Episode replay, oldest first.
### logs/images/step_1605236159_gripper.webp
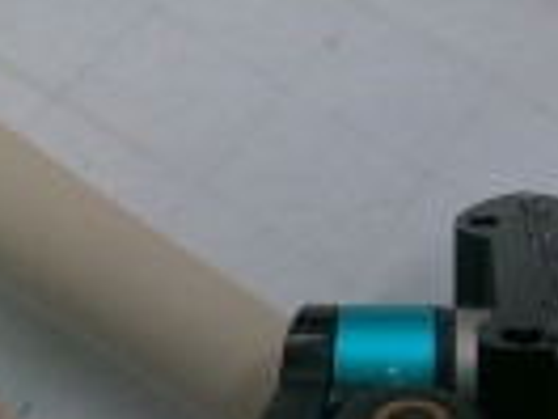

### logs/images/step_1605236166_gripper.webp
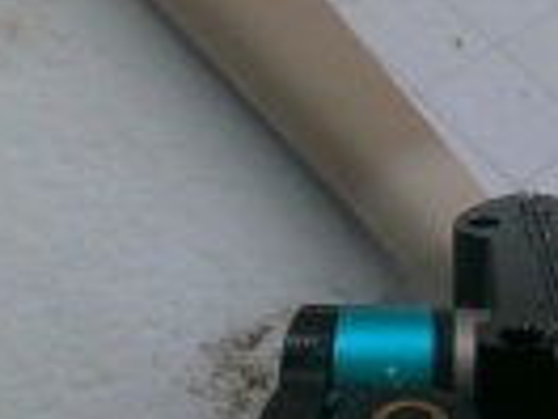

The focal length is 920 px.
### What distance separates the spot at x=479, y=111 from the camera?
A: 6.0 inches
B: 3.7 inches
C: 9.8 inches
A

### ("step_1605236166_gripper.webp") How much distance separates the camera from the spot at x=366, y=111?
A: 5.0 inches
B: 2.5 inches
A

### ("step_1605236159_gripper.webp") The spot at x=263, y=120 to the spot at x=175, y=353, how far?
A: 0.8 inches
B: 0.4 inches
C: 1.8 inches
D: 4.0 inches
C

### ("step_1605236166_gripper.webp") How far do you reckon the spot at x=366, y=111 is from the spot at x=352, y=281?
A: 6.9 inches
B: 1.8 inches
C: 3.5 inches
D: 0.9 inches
D

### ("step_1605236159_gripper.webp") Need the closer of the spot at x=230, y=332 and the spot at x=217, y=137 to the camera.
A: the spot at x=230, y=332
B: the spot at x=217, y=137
A

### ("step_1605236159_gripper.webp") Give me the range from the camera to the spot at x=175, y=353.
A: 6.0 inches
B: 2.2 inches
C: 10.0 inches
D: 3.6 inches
D

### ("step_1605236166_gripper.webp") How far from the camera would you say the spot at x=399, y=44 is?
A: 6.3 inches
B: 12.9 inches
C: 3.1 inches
A

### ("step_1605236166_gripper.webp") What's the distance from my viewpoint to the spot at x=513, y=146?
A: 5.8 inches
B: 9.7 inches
A

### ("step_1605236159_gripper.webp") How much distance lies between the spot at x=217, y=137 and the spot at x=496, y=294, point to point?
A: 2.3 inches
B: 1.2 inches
A

